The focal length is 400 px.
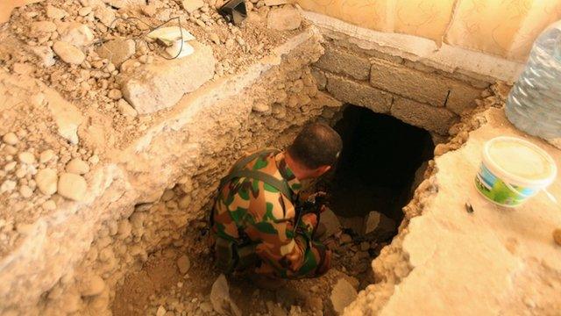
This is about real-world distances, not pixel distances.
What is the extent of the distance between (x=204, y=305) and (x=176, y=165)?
958 mm

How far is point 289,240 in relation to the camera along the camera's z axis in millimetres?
2494

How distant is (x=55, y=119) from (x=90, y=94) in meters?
0.24

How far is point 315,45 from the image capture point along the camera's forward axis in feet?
10.5

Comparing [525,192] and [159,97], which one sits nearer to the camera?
[525,192]

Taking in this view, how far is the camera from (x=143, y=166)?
2.24 metres

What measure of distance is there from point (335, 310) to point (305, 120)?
1605mm

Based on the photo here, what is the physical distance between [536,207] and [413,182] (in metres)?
1.80

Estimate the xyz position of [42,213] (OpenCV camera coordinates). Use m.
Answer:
(-1.10, 0.26, 1.83)

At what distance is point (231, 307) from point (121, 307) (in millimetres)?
687

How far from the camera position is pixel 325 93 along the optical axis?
141 inches

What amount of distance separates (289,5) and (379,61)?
835 millimetres

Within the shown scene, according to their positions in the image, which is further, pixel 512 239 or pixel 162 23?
pixel 162 23

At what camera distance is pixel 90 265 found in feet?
7.18

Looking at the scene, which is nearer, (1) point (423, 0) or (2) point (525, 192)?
(2) point (525, 192)

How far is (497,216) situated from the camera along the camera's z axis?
1898 millimetres

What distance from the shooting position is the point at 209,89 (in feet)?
8.21

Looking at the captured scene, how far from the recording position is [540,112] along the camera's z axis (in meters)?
2.26

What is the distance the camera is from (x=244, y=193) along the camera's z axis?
2406mm

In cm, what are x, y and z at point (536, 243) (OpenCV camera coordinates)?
(117, 39, 181)

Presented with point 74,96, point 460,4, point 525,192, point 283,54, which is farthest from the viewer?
point 283,54

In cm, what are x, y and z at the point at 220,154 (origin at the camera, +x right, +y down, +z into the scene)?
(-43, -3, 281)

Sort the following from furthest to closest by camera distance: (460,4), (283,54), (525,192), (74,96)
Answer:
(283,54) > (460,4) > (74,96) > (525,192)
